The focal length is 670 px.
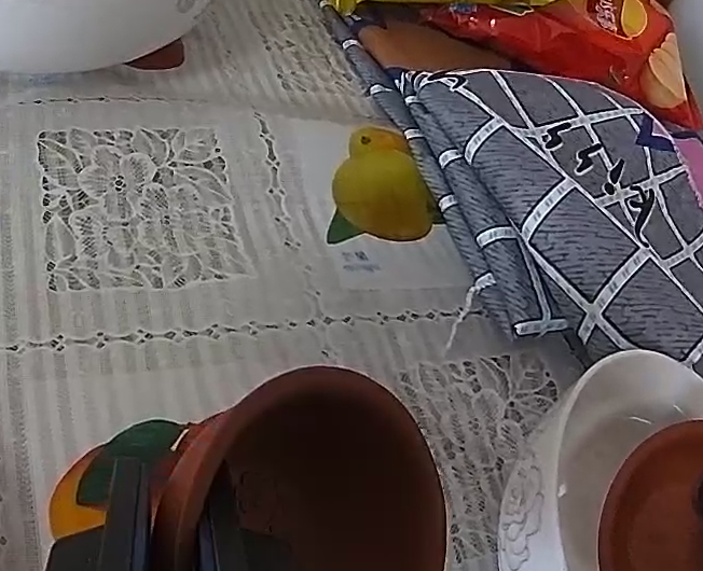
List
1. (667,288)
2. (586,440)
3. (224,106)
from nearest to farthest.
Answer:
(586,440) < (667,288) < (224,106)

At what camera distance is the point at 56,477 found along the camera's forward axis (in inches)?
7.18

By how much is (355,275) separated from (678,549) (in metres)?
0.164

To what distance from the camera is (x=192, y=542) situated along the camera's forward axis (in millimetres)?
96

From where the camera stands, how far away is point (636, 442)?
233mm

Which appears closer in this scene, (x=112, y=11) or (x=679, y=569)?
(x=679, y=569)

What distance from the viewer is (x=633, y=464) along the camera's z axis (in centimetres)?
19.1

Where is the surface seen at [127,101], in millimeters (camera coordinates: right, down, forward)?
(-96, -83, 276)

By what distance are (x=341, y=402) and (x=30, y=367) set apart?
0.124 meters

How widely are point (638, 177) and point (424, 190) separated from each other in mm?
127

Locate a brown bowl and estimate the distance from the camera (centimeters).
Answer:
(316,512), 13.3 centimeters

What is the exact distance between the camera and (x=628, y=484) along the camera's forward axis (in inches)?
7.48

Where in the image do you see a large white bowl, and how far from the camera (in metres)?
(47, 25), 0.223 metres

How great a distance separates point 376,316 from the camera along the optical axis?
0.265 meters

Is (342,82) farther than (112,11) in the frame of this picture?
Yes

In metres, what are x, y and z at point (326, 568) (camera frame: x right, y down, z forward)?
(-0.003, 0.058, 0.129)

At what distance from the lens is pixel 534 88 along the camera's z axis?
1.088ft

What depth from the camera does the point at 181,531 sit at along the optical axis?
3.78 inches

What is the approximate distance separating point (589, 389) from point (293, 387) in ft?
0.416
